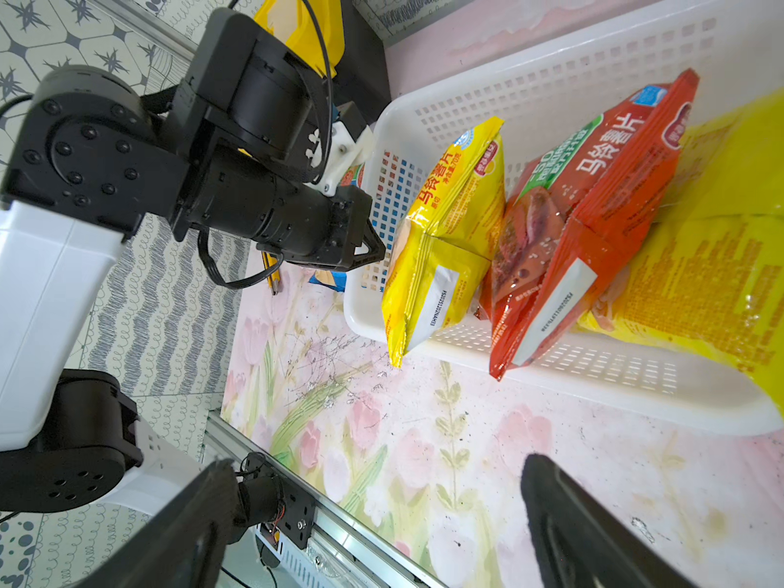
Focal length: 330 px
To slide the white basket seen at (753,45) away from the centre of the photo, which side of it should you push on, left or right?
left

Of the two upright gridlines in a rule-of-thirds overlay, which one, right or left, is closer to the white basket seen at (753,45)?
right

